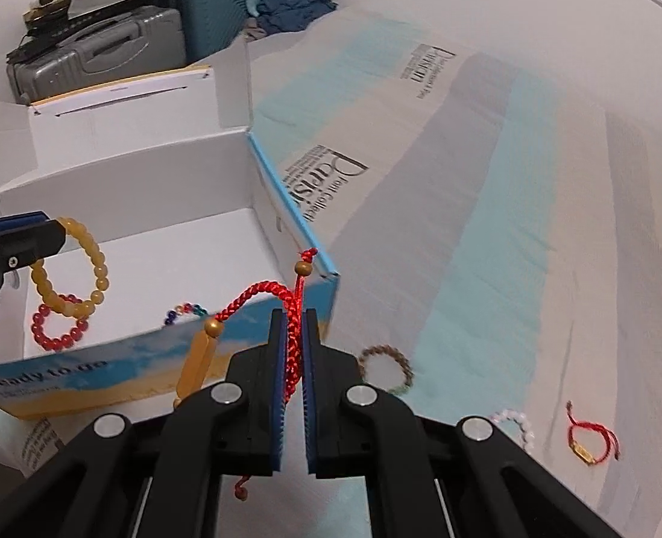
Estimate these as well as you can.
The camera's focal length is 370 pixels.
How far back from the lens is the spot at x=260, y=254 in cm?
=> About 44.3 centimeters.
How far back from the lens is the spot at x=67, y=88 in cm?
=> About 57.6 centimeters.
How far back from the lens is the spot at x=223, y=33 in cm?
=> About 87.7 centimeters.
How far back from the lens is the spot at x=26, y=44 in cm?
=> About 50.7 centimeters.
